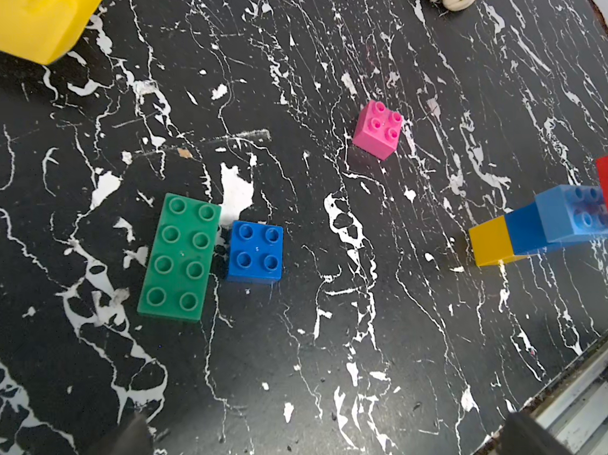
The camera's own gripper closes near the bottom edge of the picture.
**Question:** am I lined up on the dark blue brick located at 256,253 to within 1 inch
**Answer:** no

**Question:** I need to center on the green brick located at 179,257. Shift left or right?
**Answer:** From what I can see, left.

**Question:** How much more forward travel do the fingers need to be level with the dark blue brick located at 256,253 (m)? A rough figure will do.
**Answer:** Around 0.12 metres to go.

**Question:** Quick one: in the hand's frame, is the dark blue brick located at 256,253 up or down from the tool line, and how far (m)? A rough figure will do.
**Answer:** It's 0.02 metres down.

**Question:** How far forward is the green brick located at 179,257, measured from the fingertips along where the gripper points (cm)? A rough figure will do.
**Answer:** The green brick located at 179,257: 11 centimetres.

